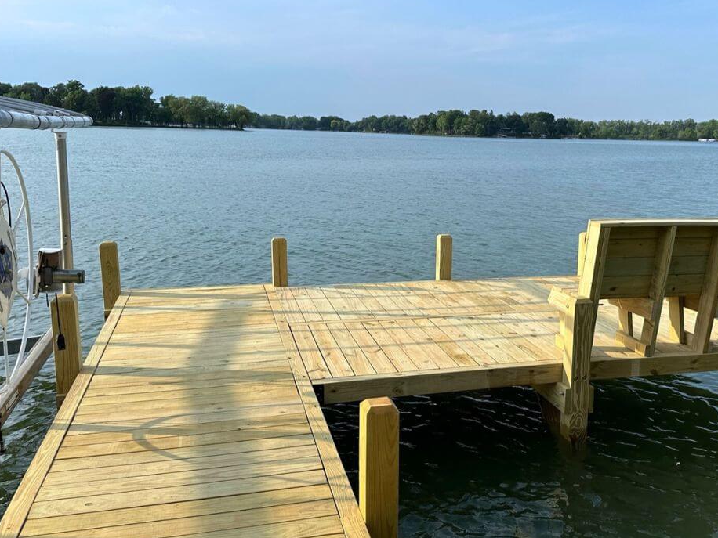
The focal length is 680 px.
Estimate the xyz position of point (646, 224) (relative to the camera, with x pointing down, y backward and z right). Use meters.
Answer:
(-0.42, -6.29, 2.73)

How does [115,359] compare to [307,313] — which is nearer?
[115,359]

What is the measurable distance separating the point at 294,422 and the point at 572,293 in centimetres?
311

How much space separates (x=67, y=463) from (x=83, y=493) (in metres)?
0.51

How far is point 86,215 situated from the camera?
24688 mm

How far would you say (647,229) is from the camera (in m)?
6.42

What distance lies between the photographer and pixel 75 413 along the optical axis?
5592mm

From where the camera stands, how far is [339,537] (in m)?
3.91

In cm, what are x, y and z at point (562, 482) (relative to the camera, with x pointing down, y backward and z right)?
(206, -645, 197)

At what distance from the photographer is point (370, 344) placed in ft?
23.7

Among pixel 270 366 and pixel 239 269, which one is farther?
pixel 239 269

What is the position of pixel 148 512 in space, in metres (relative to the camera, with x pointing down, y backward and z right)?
(1.47, -4.15, -1.26)

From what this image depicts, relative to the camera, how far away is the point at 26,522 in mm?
4045

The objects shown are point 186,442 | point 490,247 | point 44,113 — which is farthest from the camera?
point 490,247

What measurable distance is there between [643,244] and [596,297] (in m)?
0.72

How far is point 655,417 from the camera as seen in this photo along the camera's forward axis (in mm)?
7903

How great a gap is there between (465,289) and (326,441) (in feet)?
16.3

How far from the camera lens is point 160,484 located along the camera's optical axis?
4.49 meters

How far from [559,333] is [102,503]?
4704 mm

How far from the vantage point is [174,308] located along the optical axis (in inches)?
343

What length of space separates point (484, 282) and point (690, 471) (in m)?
4.18

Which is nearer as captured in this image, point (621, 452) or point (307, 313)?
point (621, 452)

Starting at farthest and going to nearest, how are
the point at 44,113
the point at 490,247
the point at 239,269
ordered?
the point at 490,247 → the point at 239,269 → the point at 44,113
